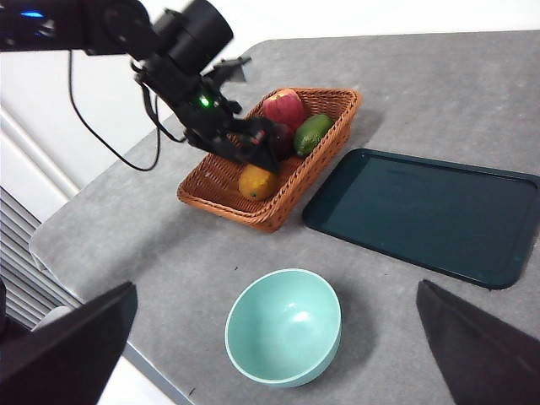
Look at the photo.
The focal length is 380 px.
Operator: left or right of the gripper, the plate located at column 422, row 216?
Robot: right
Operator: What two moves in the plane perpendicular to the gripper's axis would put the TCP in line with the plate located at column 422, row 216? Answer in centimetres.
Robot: 17.8 to the right and 11.4 down
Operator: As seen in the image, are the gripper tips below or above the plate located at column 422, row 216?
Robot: below
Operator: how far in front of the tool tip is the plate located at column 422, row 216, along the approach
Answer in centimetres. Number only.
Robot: 32.5
